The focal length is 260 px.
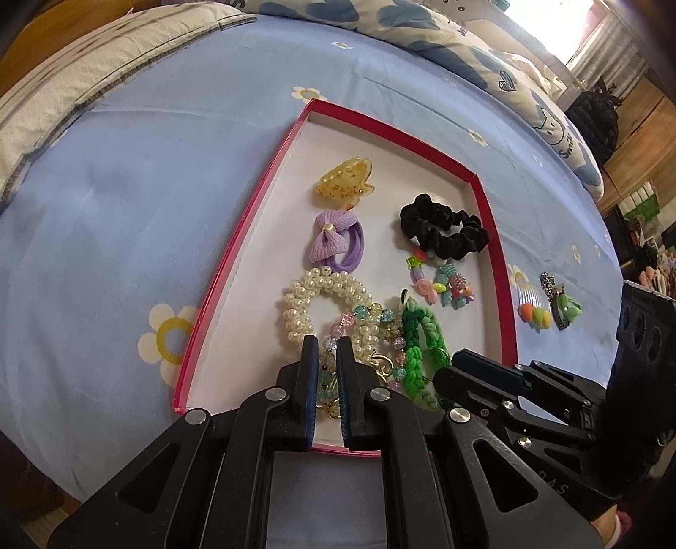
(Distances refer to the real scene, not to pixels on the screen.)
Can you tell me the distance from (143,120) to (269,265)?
0.225 m

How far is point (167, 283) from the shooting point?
0.135 metres

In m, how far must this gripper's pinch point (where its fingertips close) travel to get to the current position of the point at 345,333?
0.021

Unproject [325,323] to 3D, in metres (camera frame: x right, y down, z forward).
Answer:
(-0.001, 0.027, 0.155)

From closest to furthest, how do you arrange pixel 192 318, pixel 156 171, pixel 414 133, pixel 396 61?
1. pixel 192 318
2. pixel 156 171
3. pixel 414 133
4. pixel 396 61

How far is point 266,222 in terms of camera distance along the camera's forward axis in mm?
174

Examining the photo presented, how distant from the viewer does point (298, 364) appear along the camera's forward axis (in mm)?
98

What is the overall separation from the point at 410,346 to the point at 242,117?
256 mm

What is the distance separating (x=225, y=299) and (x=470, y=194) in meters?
0.284

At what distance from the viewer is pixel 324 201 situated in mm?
198

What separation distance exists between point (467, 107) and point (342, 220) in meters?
0.556

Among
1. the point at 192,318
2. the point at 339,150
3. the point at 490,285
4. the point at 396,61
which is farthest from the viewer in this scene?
the point at 396,61

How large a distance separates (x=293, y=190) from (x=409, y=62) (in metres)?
0.626

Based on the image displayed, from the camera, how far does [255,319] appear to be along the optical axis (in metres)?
0.143

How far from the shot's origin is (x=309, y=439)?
0.068 metres

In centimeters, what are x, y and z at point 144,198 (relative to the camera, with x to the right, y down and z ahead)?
(-13.6, -5.9, 15.3)

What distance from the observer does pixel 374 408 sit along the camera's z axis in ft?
0.247

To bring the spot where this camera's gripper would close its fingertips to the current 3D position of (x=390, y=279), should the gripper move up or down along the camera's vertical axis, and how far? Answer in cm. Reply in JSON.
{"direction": "up", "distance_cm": 3.4}

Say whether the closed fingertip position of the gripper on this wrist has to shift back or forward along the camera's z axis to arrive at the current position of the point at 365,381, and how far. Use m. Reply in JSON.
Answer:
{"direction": "back", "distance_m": 0.041}

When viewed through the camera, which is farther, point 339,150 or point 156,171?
point 339,150

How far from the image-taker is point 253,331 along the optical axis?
0.459ft

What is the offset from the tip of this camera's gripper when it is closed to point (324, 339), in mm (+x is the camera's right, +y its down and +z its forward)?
(-1, 1, 18)

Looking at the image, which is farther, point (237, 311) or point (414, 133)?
point (414, 133)

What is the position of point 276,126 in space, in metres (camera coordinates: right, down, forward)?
(-0.050, -0.150, 0.224)

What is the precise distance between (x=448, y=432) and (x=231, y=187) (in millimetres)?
196

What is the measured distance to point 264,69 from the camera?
0.278 m

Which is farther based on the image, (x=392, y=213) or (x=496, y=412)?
(x=392, y=213)
